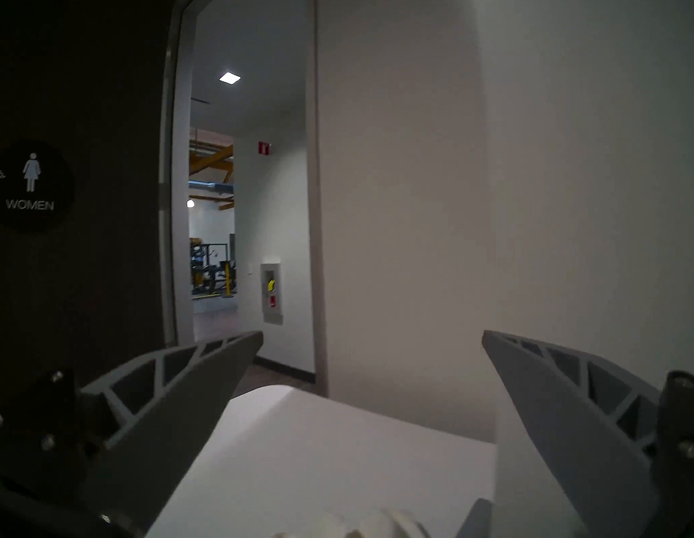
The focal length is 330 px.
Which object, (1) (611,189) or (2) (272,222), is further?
(2) (272,222)

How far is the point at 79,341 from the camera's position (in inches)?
40.80

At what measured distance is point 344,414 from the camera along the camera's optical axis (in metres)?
0.53

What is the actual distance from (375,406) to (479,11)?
0.61m

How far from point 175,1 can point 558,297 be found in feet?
6.01

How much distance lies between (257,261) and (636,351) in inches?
141.34

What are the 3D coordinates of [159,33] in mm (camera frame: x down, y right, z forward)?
(-982, -809, 1204)

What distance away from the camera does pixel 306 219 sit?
9.804 feet

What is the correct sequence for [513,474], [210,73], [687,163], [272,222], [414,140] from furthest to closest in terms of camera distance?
[272,222], [210,73], [414,140], [513,474], [687,163]

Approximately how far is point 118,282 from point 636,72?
143.1 cm

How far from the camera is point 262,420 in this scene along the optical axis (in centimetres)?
51.3

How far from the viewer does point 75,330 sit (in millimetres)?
1030

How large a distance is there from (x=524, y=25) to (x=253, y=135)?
3.67 metres

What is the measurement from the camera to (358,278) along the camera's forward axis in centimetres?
63.0

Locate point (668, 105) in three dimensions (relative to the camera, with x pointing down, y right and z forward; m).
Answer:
(-0.082, 0.163, 0.125)

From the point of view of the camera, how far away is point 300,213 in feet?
9.91

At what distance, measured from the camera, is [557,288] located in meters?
0.17

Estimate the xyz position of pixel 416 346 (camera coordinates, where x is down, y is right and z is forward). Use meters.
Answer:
(0.133, 0.117, 0.553)

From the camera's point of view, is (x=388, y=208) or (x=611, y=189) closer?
(x=611, y=189)

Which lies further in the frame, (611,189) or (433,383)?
(433,383)

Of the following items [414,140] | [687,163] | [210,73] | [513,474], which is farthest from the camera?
[210,73]

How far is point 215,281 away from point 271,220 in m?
1.76

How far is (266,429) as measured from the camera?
490 mm
